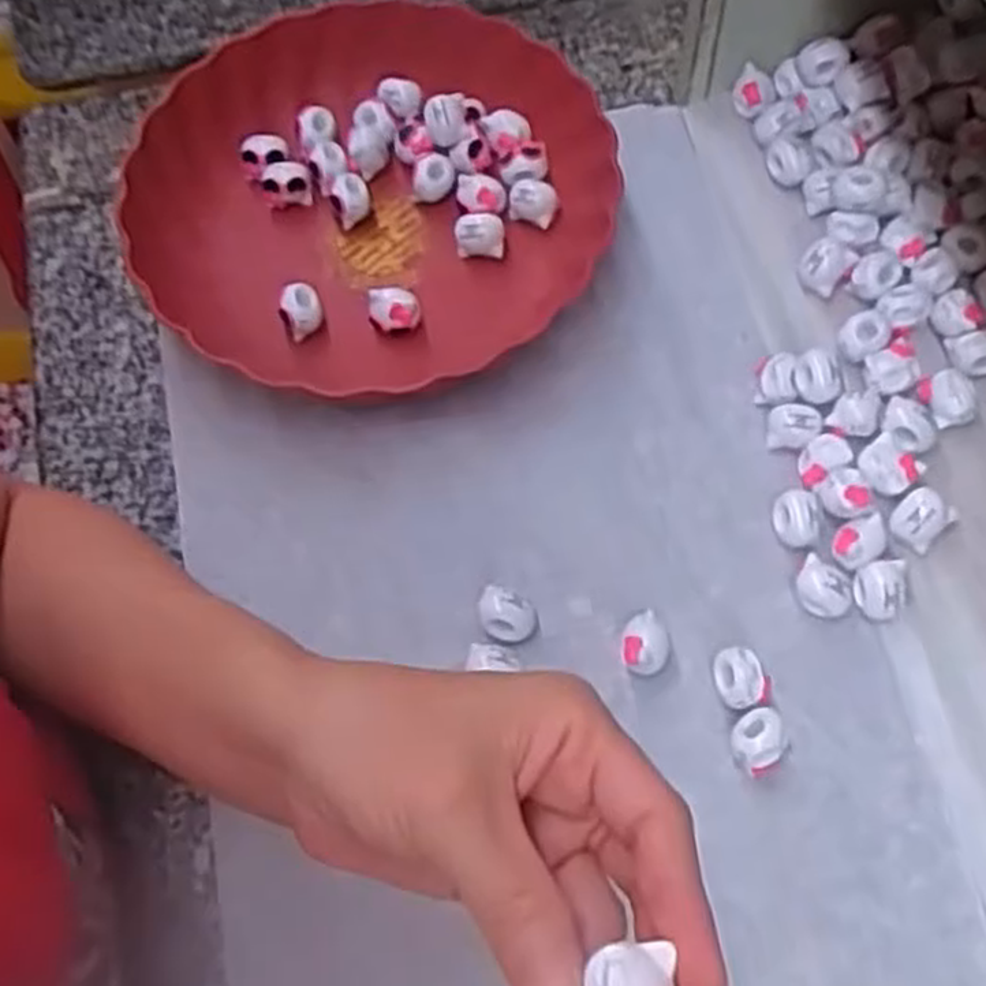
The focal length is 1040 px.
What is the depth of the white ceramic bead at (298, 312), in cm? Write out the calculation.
Opposite edges: (289, 283), (313, 335)
True size ≈ 2.9 cm
Size in pixels = √((313 − 289)² + (335 − 283)²) = 57 px
Distance = focal length × true size ÷ size in pixels = 1040 × 2.9 ÷ 57 = 52.9 cm
